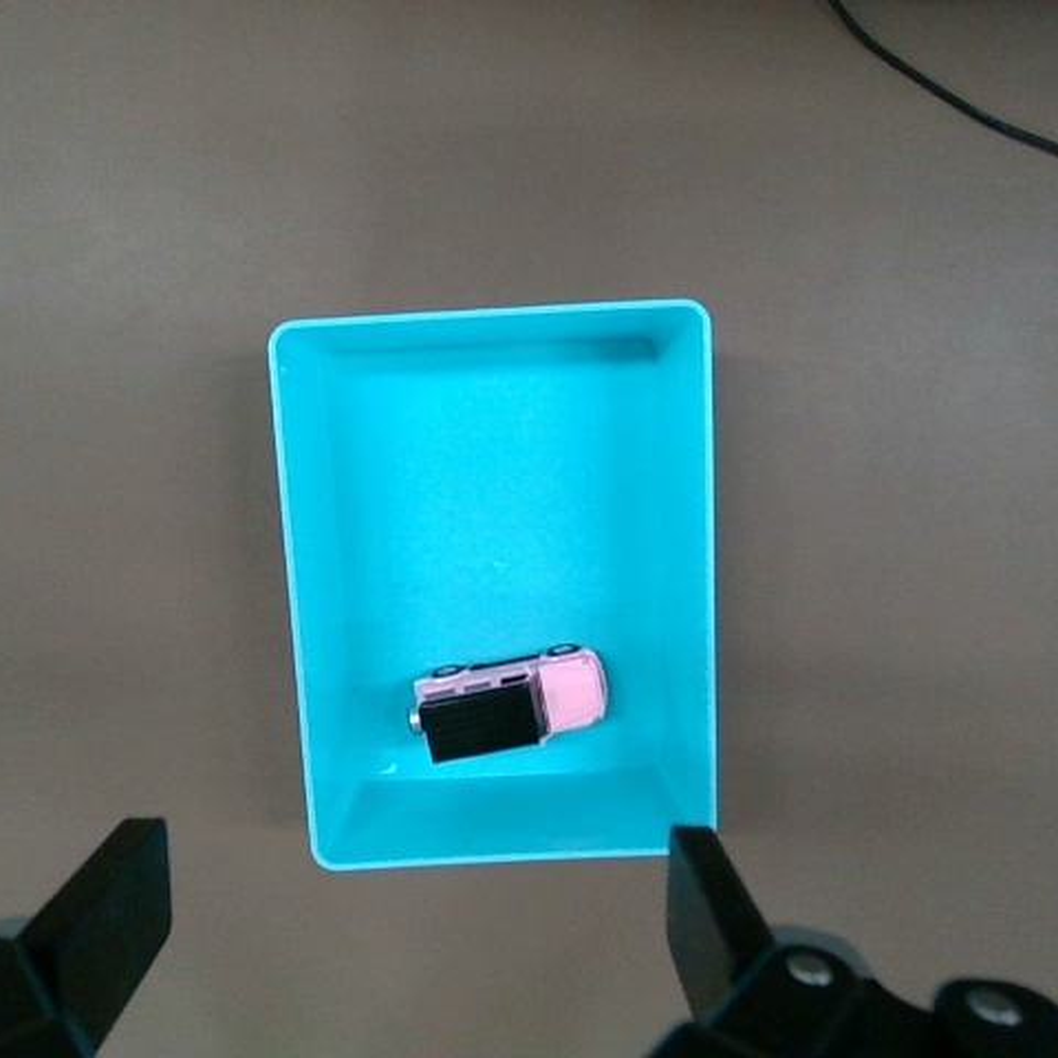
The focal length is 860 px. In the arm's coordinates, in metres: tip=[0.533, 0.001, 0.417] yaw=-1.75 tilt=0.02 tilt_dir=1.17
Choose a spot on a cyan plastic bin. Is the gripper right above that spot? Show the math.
Cyan plastic bin: at (499, 468)
Spot straight below the gripper: (472, 552)
Offset right in the image ≈ 0.019 m
Offset up in the image ≈ 0.056 m
Image right, in the arm's axes = (cos(yaw), sin(yaw)) = (cos(-1.75), sin(-1.75)) = (-0.178, -0.984)
Image up, in the arm's axes = (-sin(yaw), cos(yaw)) = (0.984, -0.178)
Move = offset right · image right + offset up · image up = 0.019 · (-0.178, -0.984) + 0.056 · (0.984, -0.178) = (0.052, -0.029) m
Target = tip + move = (0.533, 0.001) + (0.052, -0.029) = (0.585, -0.028) m
Distance to move = √(0.052² + (-0.029)²) = 0.060 m
Lined up (within 0.02 m)? 0.060 ≥ 0.02, so no
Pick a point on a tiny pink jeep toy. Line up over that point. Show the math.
Tiny pink jeep toy: at (492, 706)
Spot straight below the gripper: (472, 552)
Offset right in the image ≈ 0.012 m
Offset up in the image ≈ -0.091 m
Image right, in the arm's axes = (cos(yaw), sin(yaw)) = (cos(-1.75), sin(-1.75)) = (-0.178, -0.984)
Image up, in the arm's axes = (-sin(yaw), cos(yaw)) = (0.984, -0.178)
Move = offset right · image right + offset up · image up = 0.012 · (-0.178, -0.984) + (-0.091) · (0.984, -0.178) = (-0.092, 0.004) m
Target = tip + move = (0.533, 0.001) + (-0.092, 0.004) = (0.441, 0.005) m
Distance to move = √((-0.092)² + 0.004²) = 0.092 m
Lined up already (within 0.02 m)? 0.092 ≥ 0.02, so no
